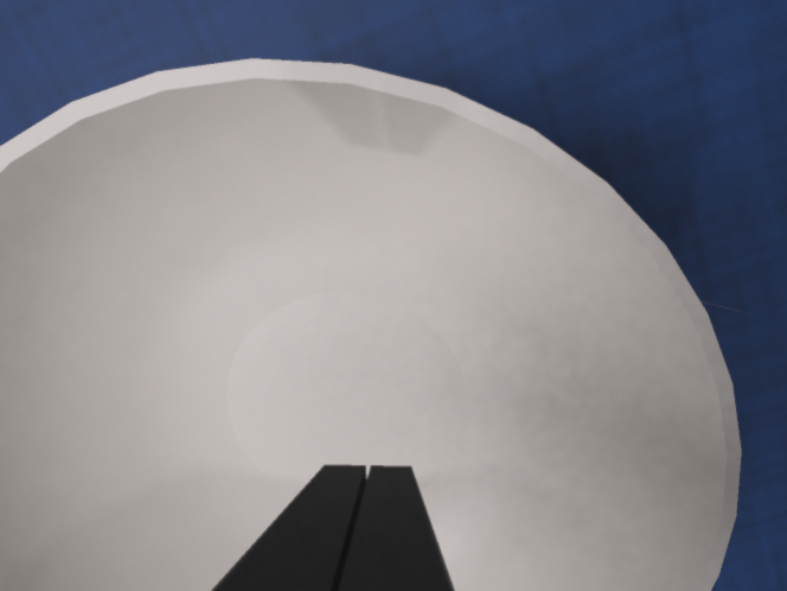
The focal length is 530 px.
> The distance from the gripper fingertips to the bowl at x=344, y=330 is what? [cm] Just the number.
7.4
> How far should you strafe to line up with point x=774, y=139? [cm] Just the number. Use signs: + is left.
-10.6
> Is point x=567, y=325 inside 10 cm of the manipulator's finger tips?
yes
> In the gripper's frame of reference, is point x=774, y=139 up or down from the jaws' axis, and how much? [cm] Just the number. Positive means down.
-5.6
